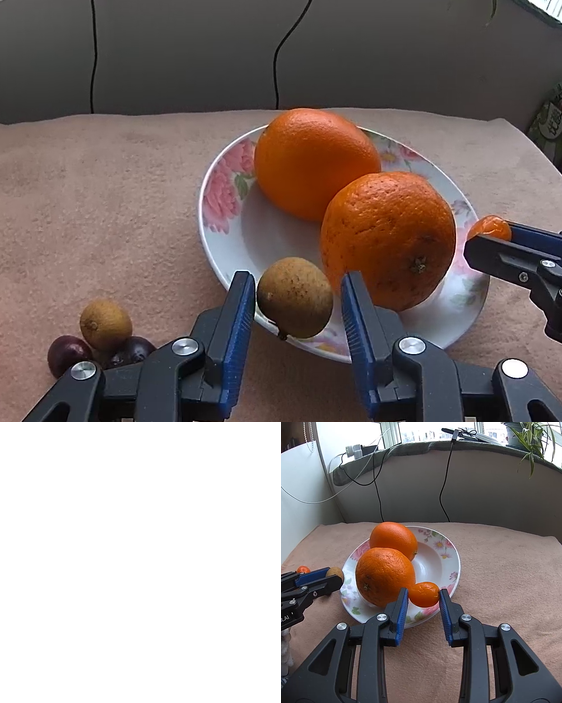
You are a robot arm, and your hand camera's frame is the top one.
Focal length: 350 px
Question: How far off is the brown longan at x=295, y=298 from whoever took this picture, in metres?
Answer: Approx. 0.110 m

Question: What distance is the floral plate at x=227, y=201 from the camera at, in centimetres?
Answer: Approx. 19.1 cm

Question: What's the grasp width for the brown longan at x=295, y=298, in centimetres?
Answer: Approx. 2.5 cm

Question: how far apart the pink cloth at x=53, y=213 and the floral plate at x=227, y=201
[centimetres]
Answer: Approx. 11.8 cm

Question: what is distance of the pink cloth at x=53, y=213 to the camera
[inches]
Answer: Approx. 7.1 in

